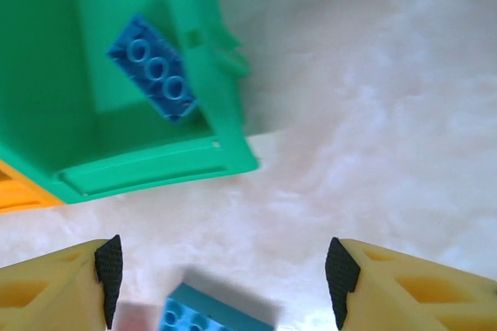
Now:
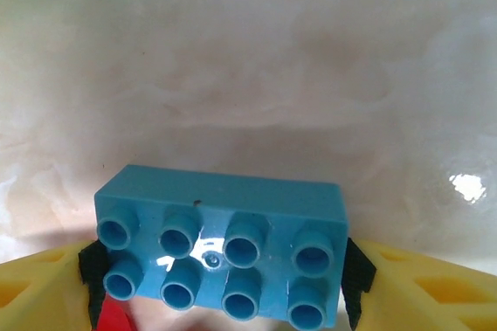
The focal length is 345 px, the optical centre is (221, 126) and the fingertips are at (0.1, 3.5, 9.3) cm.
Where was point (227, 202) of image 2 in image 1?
[221, 321]
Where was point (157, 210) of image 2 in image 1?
[190, 314]
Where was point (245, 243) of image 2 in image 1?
out of view
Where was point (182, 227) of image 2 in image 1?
[199, 326]
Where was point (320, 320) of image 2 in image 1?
out of view
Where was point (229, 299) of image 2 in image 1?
out of view
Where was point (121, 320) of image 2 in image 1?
out of view
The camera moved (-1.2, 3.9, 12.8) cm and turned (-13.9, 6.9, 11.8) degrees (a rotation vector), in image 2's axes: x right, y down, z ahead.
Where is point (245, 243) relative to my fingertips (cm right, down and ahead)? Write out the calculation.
Same point in image 1: out of view, so can't triangulate
Depth by eye ≈ 8.2 cm
Right of the camera = (x - centre x) * depth / focal length = (245 - 221) * 8.2 / 345 = 0.6 cm
Down from the camera = (y - centre y) * depth / focal length = (243 - 126) * 8.2 / 345 = 2.8 cm
From the fingertips = (right, down, depth) - fingertips = (0.6, 2.8, 8.2) - (0.1, 3.5, 9.3) = (0.5, -0.7, -1.1) cm
Would closing now pinch that exact spot? maybe
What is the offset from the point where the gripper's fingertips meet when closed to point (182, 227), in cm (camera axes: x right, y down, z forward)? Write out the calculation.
Same point in image 1: (199, 326)
Lens distortion: small
Corrected for the turn = (199, 326) rotated by (13.9, -6.9, -11.8) degrees = (191, 232)
Disparity in x = 191 - 182 = 9 px, too small to triangulate
Depth by eye ≈ 8.1 cm
Right of the camera = (x - centre x) * depth / focal length = (182 - 221) * 8.1 / 345 = -0.9 cm
Down from the camera = (y - centre y) * depth / focal length = (227 - 126) * 8.1 / 345 = 2.4 cm
From the fingertips = (right, down, depth) - fingertips = (-0.9, 2.4, 8.1) - (0.1, 3.5, 9.3) = (-1.0, -1.1, -1.2) cm
Would closing now pinch that exact spot? maybe
